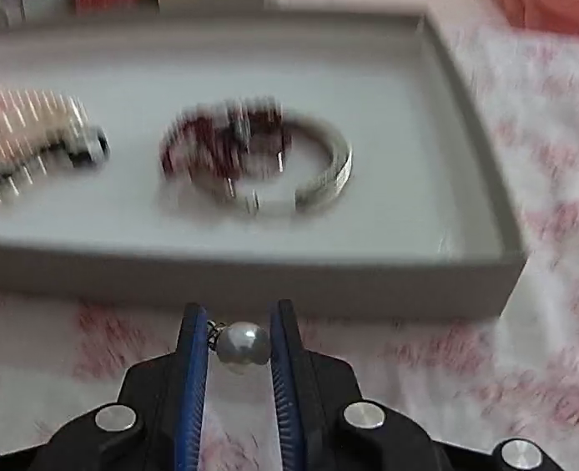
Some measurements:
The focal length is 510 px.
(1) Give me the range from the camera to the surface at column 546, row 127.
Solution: around 0.270 m
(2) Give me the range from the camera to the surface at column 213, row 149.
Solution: around 0.232 m
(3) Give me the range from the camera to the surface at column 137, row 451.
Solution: around 0.074 m
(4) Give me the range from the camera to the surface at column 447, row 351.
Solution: around 0.175 m
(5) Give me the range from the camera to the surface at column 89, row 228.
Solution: around 0.216 m
